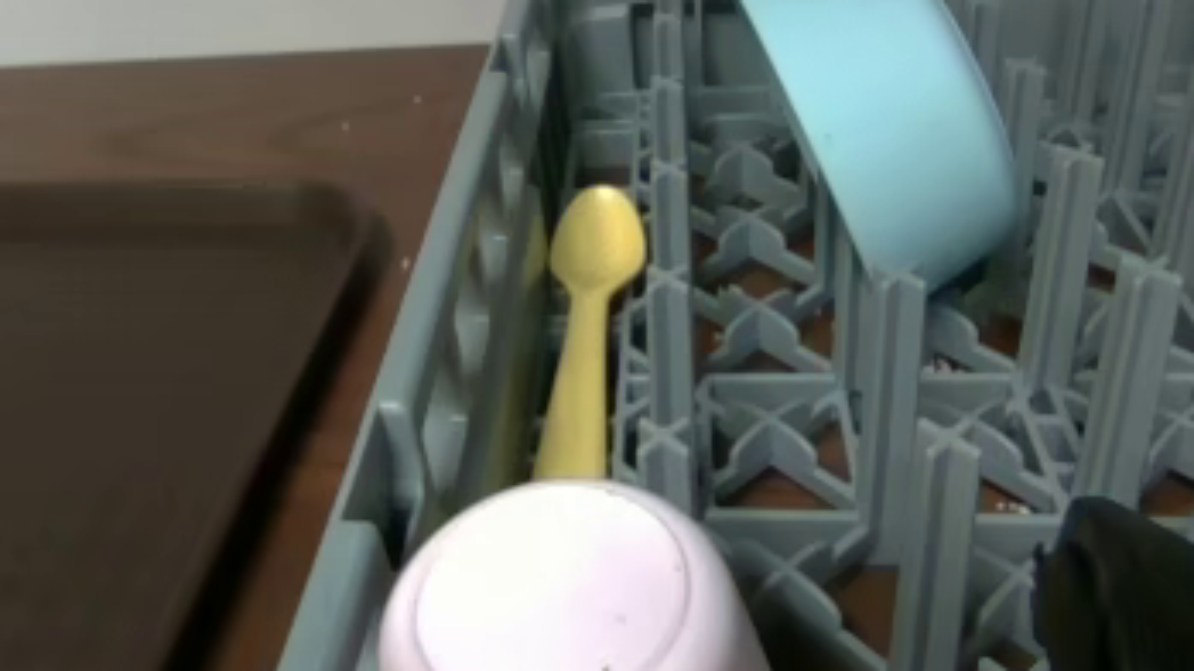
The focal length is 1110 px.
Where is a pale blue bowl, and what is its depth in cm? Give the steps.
Position in the image: (877, 70)
Opposite edges: (803, 142), (975, 66)
Size in pixels = √((975 - 803)² + (142 - 66)²) = 188 px
Real size ≈ 5.2 cm
Distance = focal length × real size / size in pixels = 1110 × 5.2 / 188 = 30.7 cm
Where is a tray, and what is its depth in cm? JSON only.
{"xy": [1, 357], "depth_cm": 42.5}
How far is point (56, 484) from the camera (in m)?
0.358
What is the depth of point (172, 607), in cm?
30.6
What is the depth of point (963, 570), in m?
0.220
